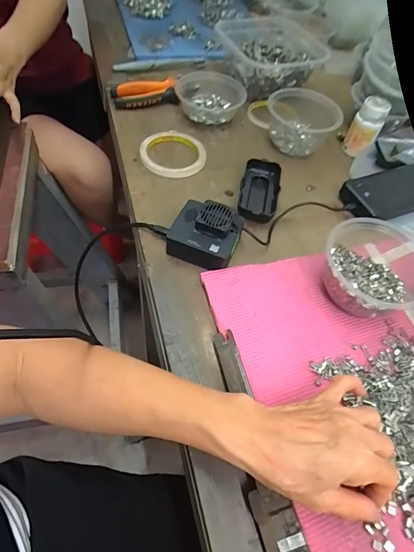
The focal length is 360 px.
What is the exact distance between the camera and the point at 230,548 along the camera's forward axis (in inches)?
11.14

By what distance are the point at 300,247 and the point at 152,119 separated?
1.073 feet

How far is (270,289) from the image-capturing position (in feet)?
1.347

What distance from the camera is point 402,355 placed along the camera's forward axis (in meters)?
0.378

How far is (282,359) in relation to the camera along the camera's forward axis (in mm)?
368

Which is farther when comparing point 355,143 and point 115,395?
point 355,143

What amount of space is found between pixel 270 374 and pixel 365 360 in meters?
0.102

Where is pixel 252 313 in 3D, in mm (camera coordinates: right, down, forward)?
(50, 41, 392)

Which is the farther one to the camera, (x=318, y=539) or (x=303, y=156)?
(x=303, y=156)

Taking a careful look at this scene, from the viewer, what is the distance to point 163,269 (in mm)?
426

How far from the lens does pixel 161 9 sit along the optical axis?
0.793 m

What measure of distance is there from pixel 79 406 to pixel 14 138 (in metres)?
0.474

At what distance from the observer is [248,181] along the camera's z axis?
51.7cm

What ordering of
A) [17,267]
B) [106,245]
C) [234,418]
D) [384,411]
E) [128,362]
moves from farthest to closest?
[106,245] → [17,267] → [384,411] → [128,362] → [234,418]

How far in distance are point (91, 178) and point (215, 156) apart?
34.7cm

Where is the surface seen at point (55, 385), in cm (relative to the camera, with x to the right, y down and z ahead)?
(-11.7, 8.4, 27.5)

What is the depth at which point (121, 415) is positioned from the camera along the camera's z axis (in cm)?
28.1

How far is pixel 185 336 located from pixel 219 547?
0.182 meters

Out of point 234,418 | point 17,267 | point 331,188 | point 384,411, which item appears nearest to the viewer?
point 234,418

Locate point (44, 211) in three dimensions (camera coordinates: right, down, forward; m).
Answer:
(-0.327, -0.130, 0.719)

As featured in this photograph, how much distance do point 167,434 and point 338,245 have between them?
282 millimetres

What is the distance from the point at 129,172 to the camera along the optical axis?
50.0 cm

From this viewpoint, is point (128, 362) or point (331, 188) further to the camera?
point (331, 188)
